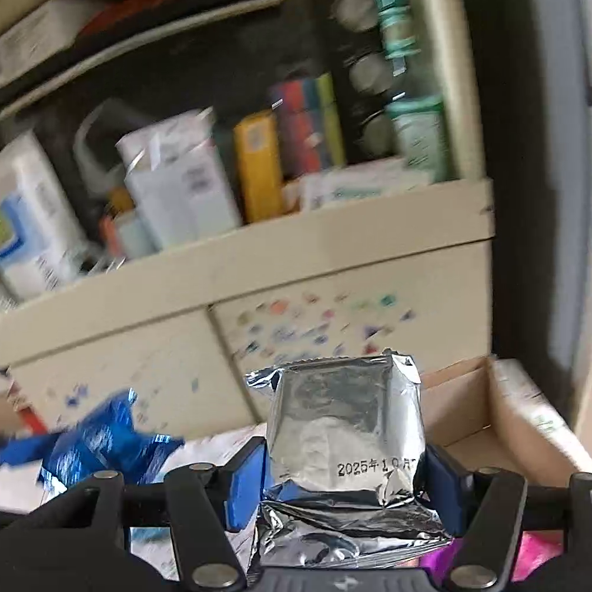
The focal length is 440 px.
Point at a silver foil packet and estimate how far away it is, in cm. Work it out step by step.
Position in the image: (344, 424)
Opposite edges: (269, 472), (422, 454)
Size in the image = sqrt((422 - 269)^2 + (472 - 454)^2) = 154 px
Actual size ≈ 4.6 cm
Depth = focal length * actual size / size in the image = 440 * 4.6 / 154 = 13.1 cm
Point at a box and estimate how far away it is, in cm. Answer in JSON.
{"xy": [487, 413], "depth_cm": 36.5}
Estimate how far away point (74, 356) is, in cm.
39.0
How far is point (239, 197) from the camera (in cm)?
37.0
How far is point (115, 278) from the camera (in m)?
0.35
